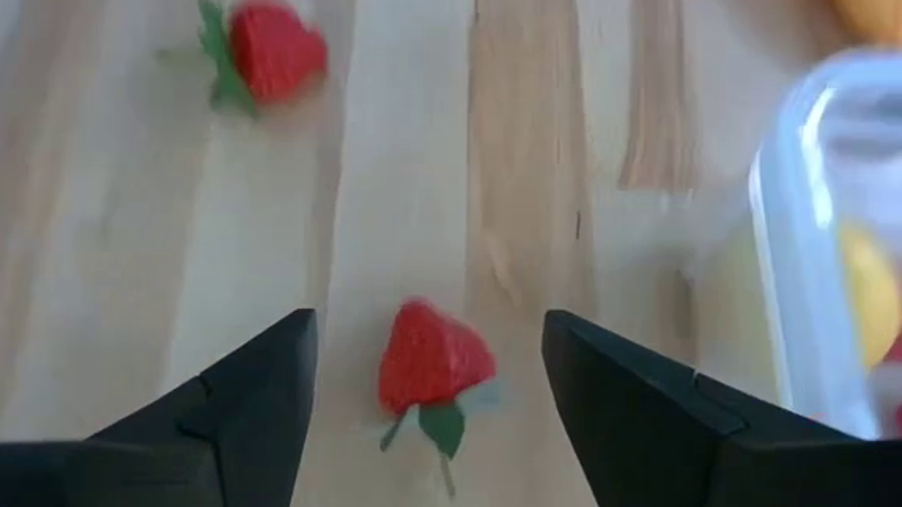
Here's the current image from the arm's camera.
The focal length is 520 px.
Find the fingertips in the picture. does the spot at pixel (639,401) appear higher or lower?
The spot at pixel (639,401) is lower in the picture.

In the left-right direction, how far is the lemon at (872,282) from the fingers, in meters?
Just about 0.117 meters to the right.

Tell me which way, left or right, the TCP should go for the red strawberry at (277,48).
It's left for the red strawberry at (277,48).

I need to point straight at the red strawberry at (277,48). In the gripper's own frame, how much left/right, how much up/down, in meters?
The gripper should go 0.053 meters to the left and 0.058 meters up.

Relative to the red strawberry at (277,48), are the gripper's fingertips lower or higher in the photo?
The gripper's fingertips are lower in the photo.

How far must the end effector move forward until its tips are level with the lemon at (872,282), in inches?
1.1 inches more.

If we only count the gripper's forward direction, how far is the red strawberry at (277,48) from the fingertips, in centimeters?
9.7 centimeters or so.

